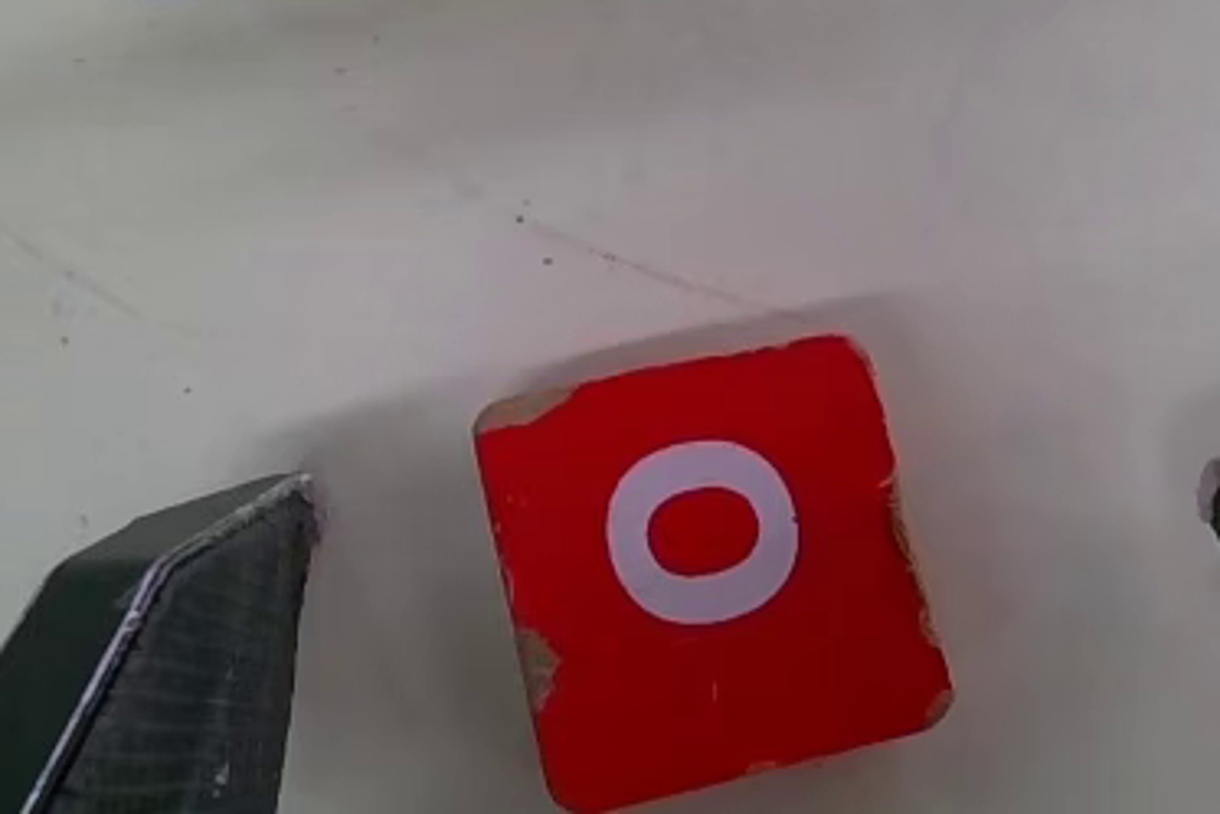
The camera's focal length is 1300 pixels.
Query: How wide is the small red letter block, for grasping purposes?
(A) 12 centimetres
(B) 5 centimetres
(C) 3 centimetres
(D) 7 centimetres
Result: C
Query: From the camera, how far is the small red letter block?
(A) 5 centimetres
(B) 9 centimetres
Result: B
